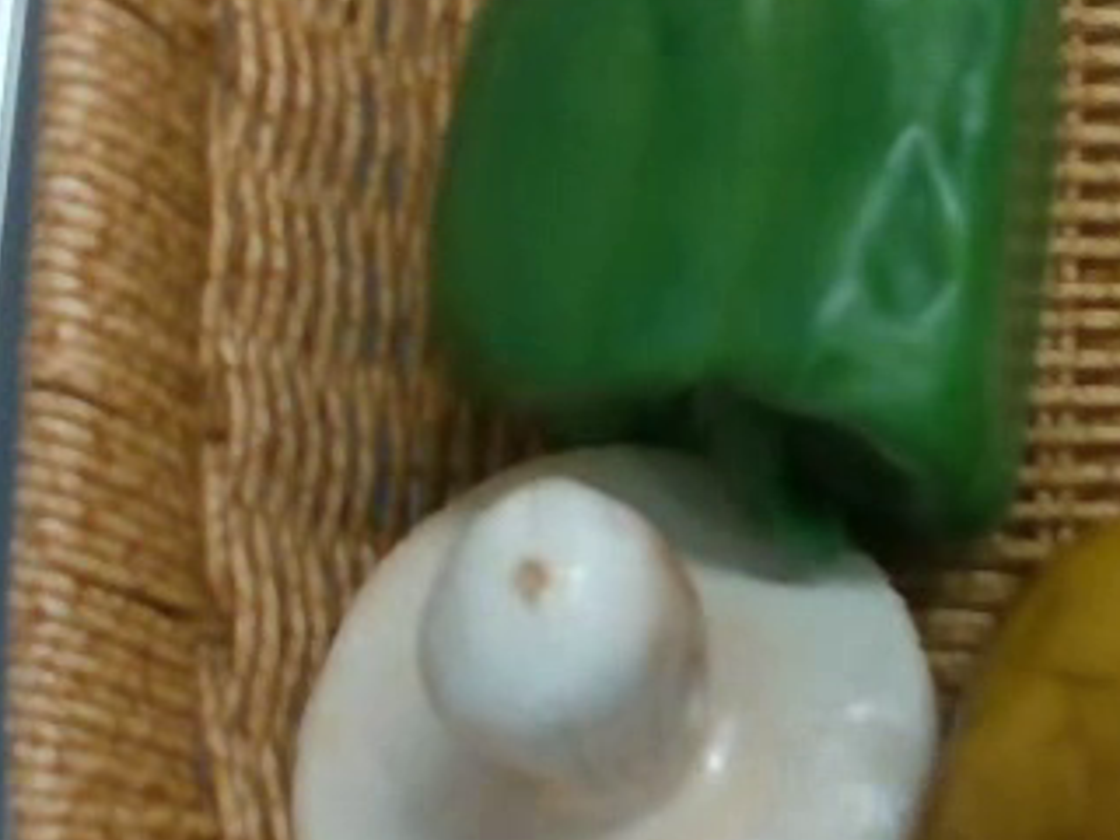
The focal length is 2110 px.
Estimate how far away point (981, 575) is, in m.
0.267
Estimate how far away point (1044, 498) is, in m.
0.268
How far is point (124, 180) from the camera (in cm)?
23.7
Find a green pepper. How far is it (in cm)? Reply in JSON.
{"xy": [743, 201], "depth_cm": 22.1}
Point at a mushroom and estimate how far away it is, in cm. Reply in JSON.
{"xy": [586, 701], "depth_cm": 20.0}
